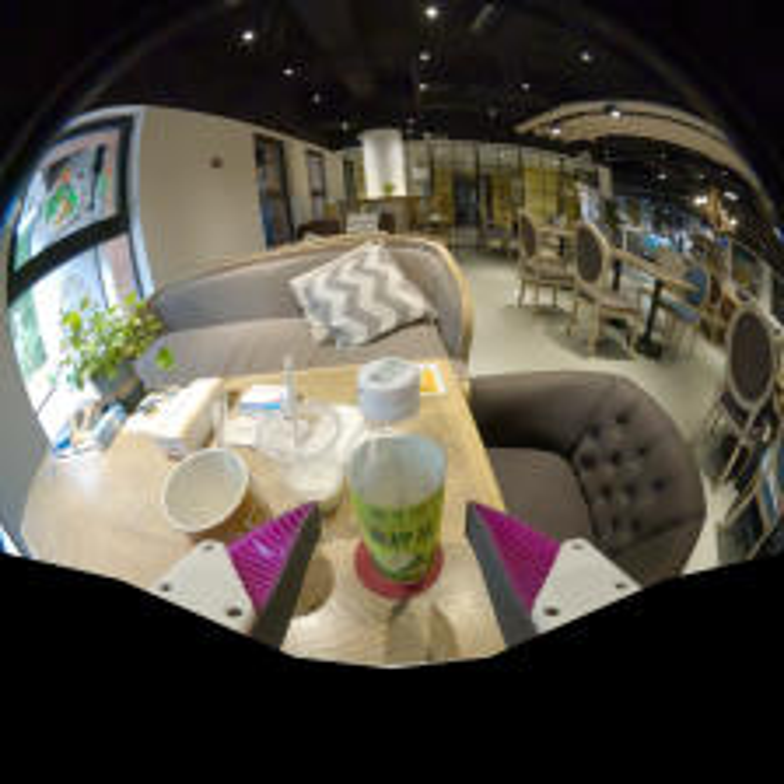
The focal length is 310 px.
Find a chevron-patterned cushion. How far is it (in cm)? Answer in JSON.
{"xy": [362, 299], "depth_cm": 112.5}
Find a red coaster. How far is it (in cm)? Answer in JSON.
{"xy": [369, 575], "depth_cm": 25.8}
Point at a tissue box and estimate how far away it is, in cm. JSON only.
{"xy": [183, 425], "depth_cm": 38.4}
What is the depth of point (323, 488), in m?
0.30
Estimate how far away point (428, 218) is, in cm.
445.8
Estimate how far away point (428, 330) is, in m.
1.15
